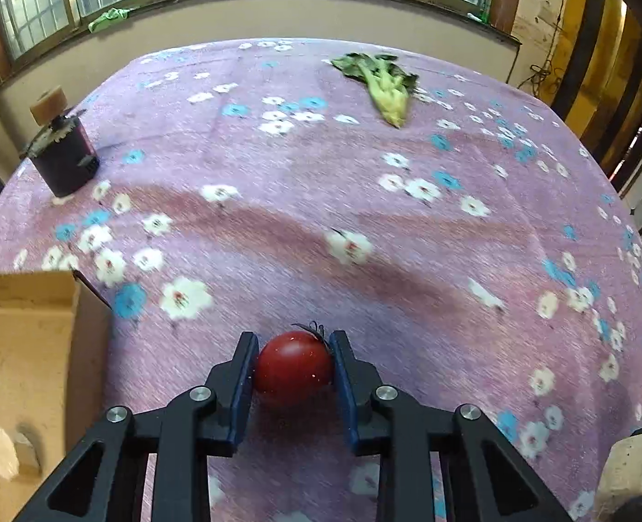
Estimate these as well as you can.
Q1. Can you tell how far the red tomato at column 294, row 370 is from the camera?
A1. 9.7 cm

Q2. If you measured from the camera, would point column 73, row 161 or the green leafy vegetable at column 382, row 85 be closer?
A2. point column 73, row 161

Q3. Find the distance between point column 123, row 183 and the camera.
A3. 17.2 cm

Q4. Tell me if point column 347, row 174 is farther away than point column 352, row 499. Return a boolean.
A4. true

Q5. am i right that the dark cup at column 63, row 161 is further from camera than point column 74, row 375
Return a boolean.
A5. true

